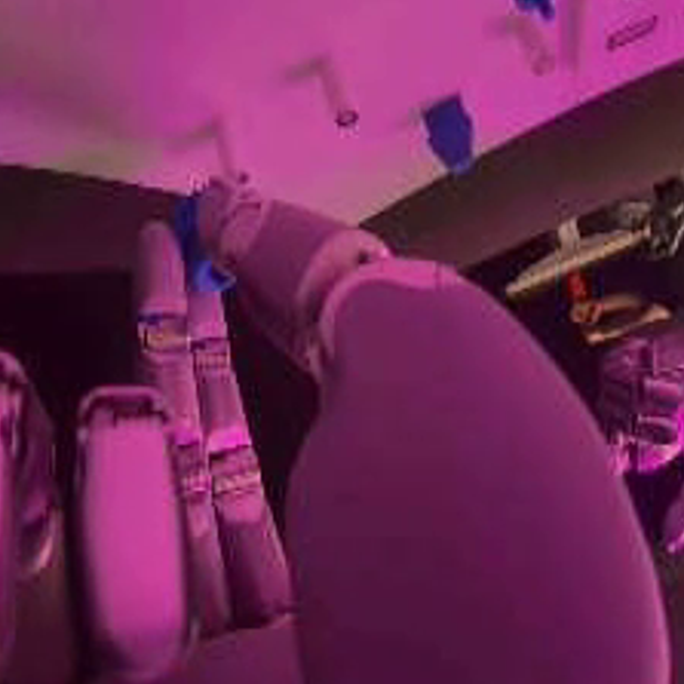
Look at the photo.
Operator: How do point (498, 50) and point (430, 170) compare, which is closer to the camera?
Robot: Point (498, 50).
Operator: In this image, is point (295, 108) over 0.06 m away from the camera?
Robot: Yes.
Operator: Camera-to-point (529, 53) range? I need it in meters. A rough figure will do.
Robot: Approx. 0.13 m.
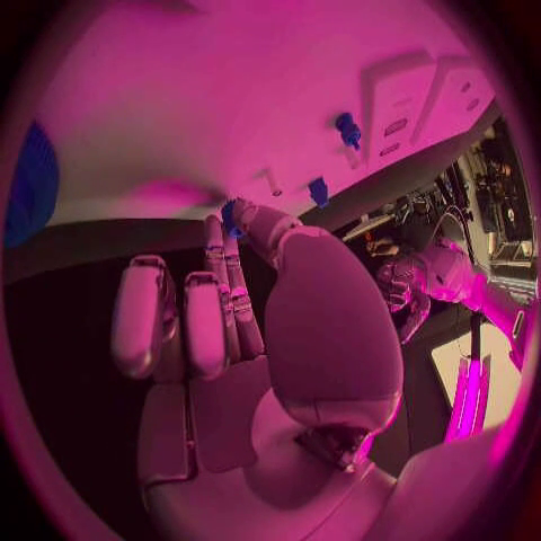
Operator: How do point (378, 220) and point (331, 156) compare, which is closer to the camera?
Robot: Point (331, 156).
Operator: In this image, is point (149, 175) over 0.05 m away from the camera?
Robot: Yes.
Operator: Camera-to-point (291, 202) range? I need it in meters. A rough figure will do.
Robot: Approx. 0.19 m.
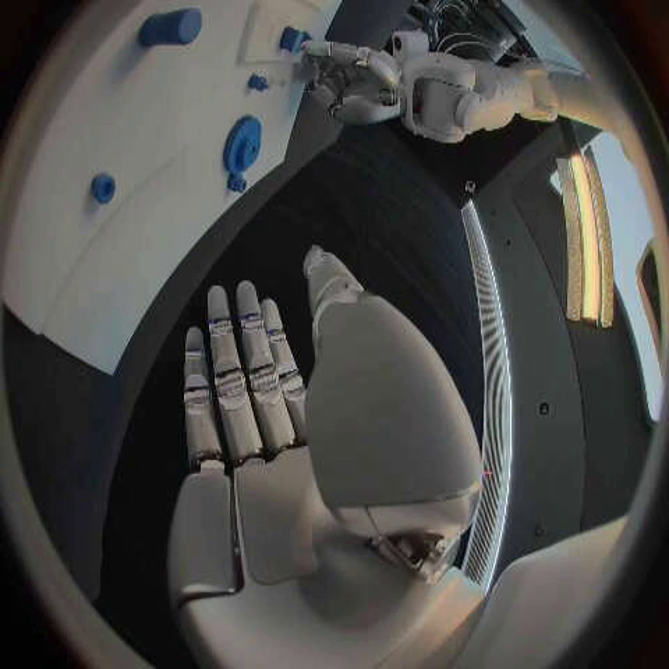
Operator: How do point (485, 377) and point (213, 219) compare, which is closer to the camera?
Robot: Point (213, 219).
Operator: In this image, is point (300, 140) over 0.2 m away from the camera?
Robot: Yes.
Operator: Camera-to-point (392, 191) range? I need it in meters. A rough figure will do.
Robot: Approx. 1.28 m.
